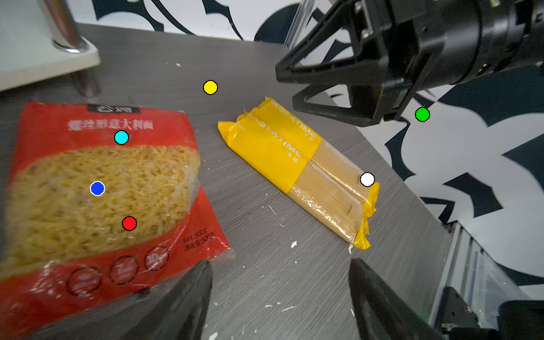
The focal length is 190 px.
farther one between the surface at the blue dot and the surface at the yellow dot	the surface at the yellow dot
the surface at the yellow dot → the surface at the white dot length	374 mm
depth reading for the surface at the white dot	405 mm
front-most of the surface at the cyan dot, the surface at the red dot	the surface at the red dot
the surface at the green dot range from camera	501 mm
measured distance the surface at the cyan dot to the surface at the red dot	92 mm
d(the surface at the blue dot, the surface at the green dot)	657 mm
